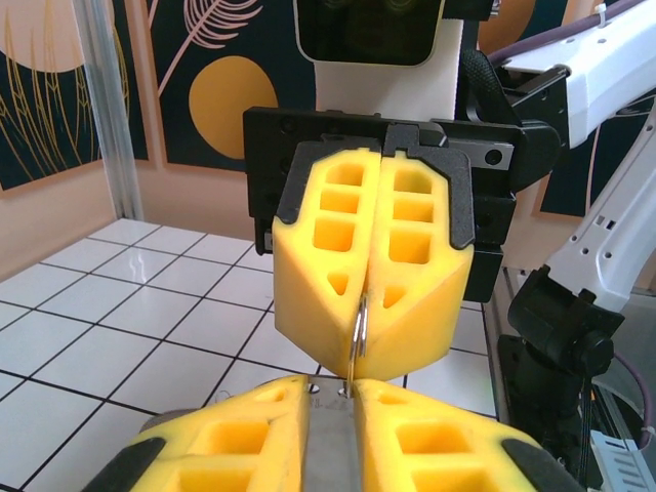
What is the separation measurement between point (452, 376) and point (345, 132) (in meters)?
0.41

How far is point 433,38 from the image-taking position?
0.399 ft

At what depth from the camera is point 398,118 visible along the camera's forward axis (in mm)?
153

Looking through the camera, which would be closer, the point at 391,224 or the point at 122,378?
the point at 391,224

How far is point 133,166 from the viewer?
0.83m

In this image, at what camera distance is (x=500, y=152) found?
0.480 ft

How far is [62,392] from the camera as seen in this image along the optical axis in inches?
16.72

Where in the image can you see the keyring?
[358,330]

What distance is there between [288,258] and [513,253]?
700 mm

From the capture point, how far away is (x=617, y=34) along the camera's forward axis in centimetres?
25.0

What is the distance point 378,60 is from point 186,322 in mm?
484

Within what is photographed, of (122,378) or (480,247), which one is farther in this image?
(122,378)

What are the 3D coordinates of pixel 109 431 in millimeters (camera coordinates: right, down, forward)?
(-209, 176, 387)

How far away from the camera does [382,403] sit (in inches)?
3.06

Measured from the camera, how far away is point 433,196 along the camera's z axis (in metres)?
0.11

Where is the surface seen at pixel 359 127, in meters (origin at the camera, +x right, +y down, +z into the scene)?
(0.012, -0.042, 0.142)

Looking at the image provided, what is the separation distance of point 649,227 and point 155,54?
0.77 metres

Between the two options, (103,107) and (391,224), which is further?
(103,107)
